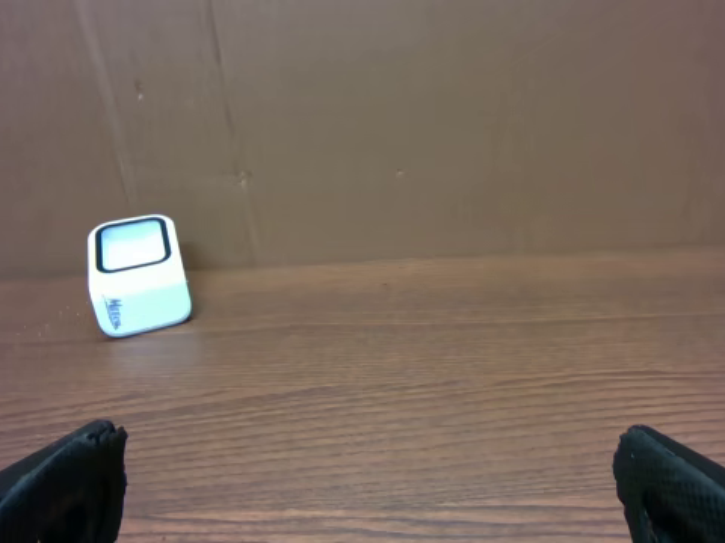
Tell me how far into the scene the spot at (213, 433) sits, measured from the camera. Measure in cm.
37.1 centimeters.
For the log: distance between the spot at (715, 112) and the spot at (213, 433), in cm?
63.0 centimeters.
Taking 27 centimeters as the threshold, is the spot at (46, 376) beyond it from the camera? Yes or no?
Yes.
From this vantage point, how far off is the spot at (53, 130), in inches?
23.3 inches.
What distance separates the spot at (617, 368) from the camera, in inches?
15.8 inches.
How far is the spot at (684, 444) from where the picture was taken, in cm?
32.2 centimeters.
